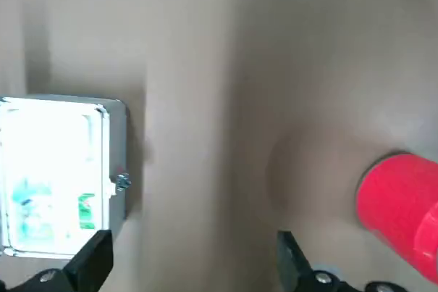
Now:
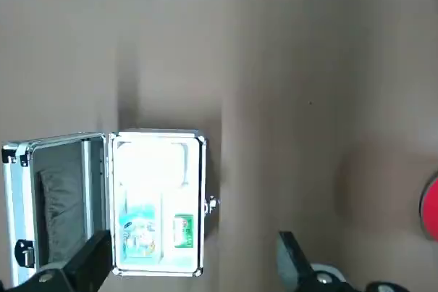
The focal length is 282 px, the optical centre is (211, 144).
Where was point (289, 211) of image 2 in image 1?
[218, 193]
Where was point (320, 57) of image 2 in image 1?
[260, 24]
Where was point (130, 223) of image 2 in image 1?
[30, 200]
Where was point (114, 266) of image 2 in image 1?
[9, 246]
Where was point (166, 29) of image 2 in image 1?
out of view
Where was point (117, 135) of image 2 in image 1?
[4, 100]
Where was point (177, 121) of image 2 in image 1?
[94, 87]
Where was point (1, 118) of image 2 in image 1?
out of view
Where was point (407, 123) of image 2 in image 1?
[351, 106]
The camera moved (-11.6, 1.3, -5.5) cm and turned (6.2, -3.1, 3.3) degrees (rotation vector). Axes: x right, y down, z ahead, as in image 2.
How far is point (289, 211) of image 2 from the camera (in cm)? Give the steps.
Match in image 1: (218, 193)
Lens distortion: small
Corrected for the turn = (218, 193) rotated by (-6.2, 3.1, -3.3) degrees = (237, 224)
Parallax in x = 237 − 289 = -52 px
Pixels from centre = 237 − 211 = 26 px
Depth = (focal length × move right − pixels from centre × move ahead) / parallax = (282 × (-11.6) − 26 × (-5.5)) / (-52) = (-3271.2 − (-143)) / (-52) = -3128.2 / (-52) = 60.2 cm
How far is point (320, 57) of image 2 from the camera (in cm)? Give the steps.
Match in image 1: (260, 24)
Lens distortion: small
Corrected for the turn = (260, 24) rotated by (-6.2, 3.1, -3.3) degrees = (268, 55)
Parallax in x = 268 − 320 = -52 px
Pixels from centre = 268 − 211 = 57 px
Depth = (focal length × move right − pixels from centre × move ahead) / parallax = (282 × (-11.6) − 57 × (-5.5)) / (-52) = (-3271.2 − (-313.5)) / (-52) = -2957.7 / (-52) = 56.9 cm
